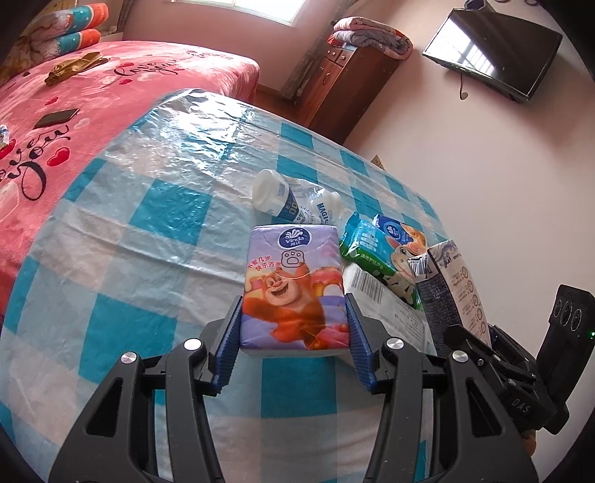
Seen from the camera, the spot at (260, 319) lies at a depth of 10.2 cm.
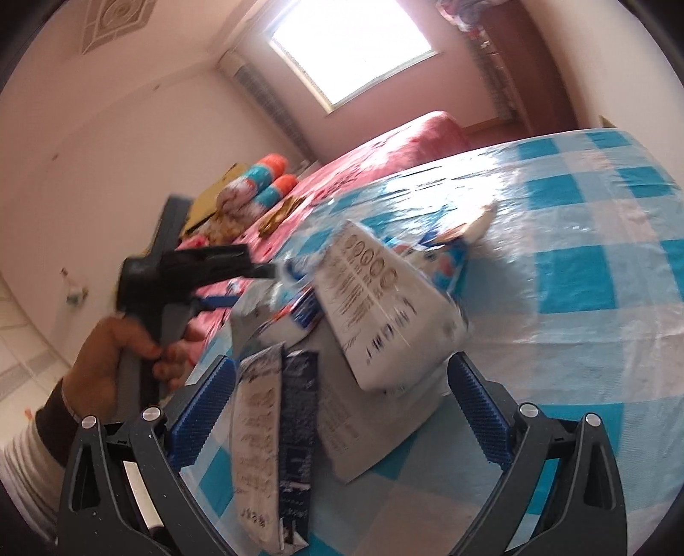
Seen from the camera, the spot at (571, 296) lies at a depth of 12.2 cm.
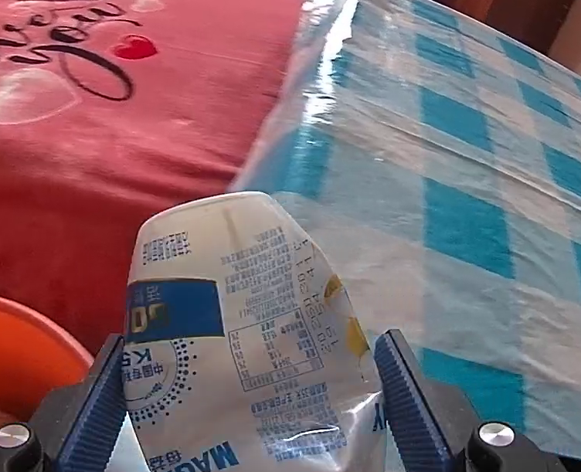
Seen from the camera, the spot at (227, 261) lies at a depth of 10.8 cm.
